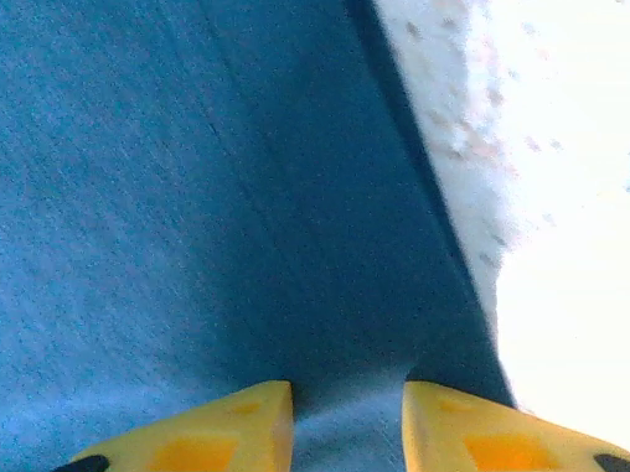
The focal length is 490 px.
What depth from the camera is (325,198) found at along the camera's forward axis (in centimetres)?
8.7

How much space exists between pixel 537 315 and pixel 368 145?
0.152ft

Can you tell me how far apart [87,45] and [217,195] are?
0.033 metres

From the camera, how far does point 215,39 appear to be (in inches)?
3.15

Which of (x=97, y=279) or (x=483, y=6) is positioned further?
(x=97, y=279)

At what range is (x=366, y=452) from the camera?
0.349ft

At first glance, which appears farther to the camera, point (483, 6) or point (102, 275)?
point (102, 275)

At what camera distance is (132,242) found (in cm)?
9.5

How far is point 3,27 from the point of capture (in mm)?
83

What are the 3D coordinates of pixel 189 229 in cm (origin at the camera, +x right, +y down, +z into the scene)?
(-2.4, -0.1, 9.3)

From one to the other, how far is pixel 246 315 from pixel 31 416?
0.060m

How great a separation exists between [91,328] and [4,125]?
4.3 centimetres

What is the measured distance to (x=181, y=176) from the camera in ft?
0.292

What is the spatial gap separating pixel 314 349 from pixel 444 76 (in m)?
0.057

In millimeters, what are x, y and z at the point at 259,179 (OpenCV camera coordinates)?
(-10, -10, 87)

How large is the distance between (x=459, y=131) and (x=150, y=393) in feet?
0.274

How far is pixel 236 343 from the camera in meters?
0.100

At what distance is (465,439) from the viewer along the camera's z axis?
68 mm

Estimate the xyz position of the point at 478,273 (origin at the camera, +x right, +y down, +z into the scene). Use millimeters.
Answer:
(31, 7, 90)

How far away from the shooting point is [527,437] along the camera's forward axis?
0.068m
